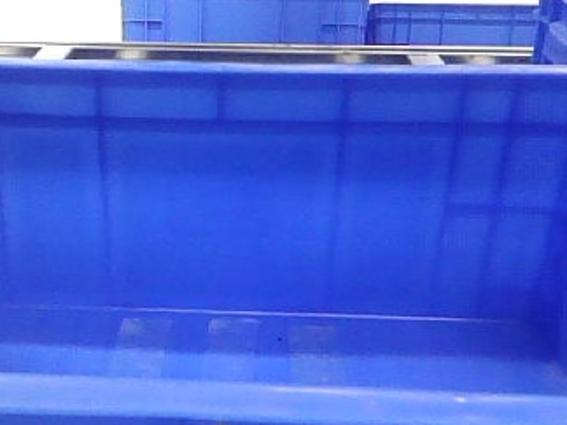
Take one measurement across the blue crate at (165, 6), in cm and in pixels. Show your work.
Real size ≈ 42.4 cm
Edges: (122, 6), (366, 9)
Apparent size = √((366 - 122)² + (9 - 6)²) = 244 px
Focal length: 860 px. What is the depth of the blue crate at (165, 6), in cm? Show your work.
Distance from the camera = focal length · real size / apparent size = 860 · 42.4 / 244 = 149.4 cm
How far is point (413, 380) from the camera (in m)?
0.492
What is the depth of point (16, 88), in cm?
49.3
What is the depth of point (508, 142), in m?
0.489
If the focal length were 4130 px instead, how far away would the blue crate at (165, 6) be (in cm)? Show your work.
Distance from the camera = focal length · real size / apparent size = 4130 · 42.4 / 244 = 717.7 cm
